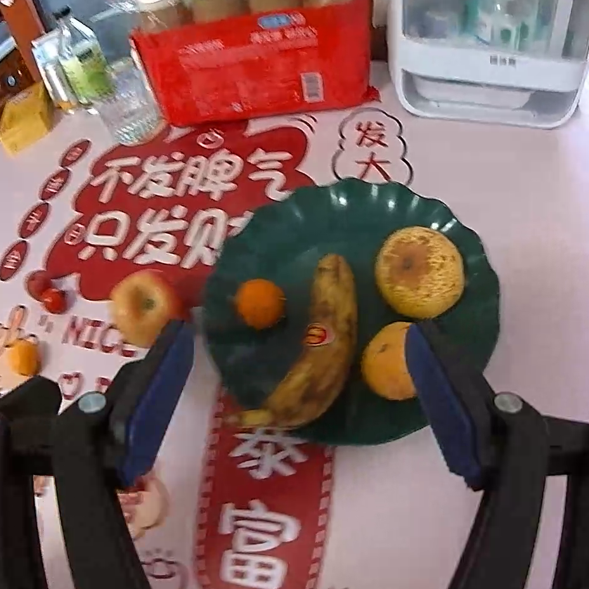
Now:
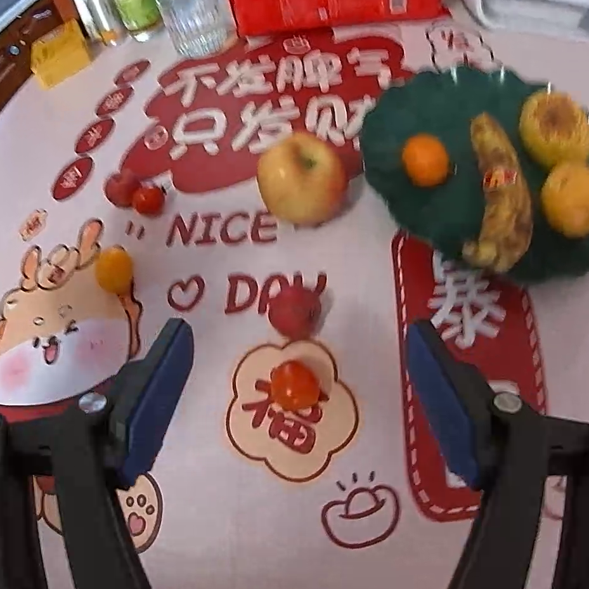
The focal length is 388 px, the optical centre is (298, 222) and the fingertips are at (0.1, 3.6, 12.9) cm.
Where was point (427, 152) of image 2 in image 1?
[259, 297]
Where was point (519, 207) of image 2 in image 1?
[317, 375]
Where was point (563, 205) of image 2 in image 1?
[376, 372]
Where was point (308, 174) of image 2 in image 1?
[144, 315]
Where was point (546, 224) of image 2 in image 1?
[363, 384]
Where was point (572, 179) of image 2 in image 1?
[390, 348]
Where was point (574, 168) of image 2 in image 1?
[398, 336]
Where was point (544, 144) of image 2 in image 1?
[391, 293]
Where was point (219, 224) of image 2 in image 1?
[100, 331]
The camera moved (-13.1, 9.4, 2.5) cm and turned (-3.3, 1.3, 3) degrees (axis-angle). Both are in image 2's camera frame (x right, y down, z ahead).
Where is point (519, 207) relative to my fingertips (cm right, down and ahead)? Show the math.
Match in image 1: (317, 375)
Lens distortion: too large to triangulate
Depth by eye ≈ 22.2 cm
Right of the camera ≈ 14.3 cm
Down from the camera ≈ -1.0 cm
Offset = (right, down, depth) − fingertips = (14.3, -1.0, 22.2) − (0.1, 3.6, 12.9) = (14.2, -4.6, 9.3) cm
Would the fingertips close on that exact spot? no
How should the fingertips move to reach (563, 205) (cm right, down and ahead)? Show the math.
Match in image 1: (376, 372)
Lens distortion: too large to triangulate
Depth by eye ≈ 22.0 cm
Right of the camera ≈ 18.1 cm
Down from the camera ≈ -1.2 cm
Offset = (right, down, depth) − fingertips = (18.1, -1.2, 22.0) − (0.1, 3.6, 12.9) = (18.0, -4.8, 9.1) cm
Would the fingertips close on that exact spot? no
